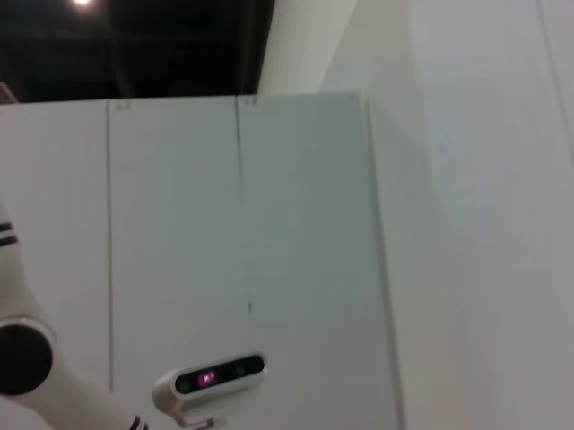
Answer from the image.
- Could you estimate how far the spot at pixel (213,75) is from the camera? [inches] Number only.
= 173.8
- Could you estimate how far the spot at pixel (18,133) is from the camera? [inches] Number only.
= 59.2
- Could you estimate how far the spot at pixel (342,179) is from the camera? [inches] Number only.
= 60.1
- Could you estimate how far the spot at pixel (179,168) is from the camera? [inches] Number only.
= 59.7
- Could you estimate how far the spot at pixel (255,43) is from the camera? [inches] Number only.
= 123.0
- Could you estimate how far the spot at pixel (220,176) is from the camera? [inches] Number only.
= 59.7
